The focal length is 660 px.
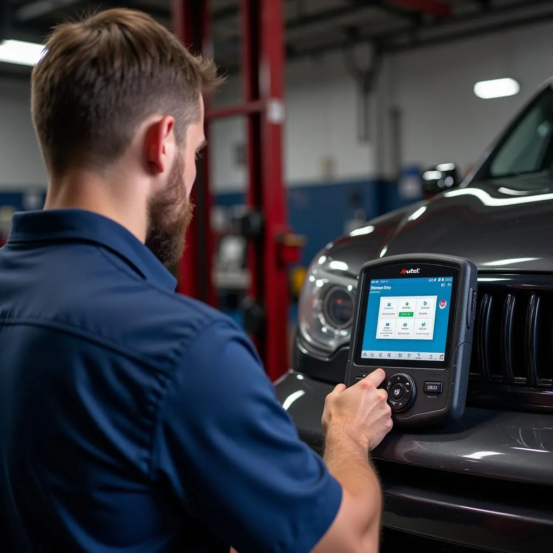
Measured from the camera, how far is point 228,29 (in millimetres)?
11352

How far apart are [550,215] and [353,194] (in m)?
10.0

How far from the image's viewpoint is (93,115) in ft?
3.16

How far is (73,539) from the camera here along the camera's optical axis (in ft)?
2.81

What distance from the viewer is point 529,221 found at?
4.85 feet

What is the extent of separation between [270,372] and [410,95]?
8.35m

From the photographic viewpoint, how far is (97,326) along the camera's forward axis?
0.83m

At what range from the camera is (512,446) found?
1.23 metres

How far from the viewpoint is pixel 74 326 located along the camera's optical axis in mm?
835

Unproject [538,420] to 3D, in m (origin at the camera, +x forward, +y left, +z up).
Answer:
(1.32, -0.52, -0.29)

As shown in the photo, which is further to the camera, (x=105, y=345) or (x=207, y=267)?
(x=207, y=267)

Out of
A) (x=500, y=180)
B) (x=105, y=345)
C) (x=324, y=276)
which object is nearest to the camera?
(x=105, y=345)

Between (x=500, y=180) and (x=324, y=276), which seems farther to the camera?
(x=500, y=180)

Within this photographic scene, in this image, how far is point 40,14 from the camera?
9.93 m

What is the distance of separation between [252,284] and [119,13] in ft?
10.3

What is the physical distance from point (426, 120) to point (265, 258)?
25.7 ft

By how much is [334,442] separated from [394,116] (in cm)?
1088

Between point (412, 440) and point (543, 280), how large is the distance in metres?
0.42

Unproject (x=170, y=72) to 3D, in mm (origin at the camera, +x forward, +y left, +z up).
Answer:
(1015, 163, 314)

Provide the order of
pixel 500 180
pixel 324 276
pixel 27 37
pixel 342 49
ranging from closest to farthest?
pixel 324 276 < pixel 500 180 < pixel 27 37 < pixel 342 49

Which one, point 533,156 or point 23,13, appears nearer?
point 533,156

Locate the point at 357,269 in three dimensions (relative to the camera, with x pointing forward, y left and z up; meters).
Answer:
(1.68, -0.21, 0.02)

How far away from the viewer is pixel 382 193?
11445mm
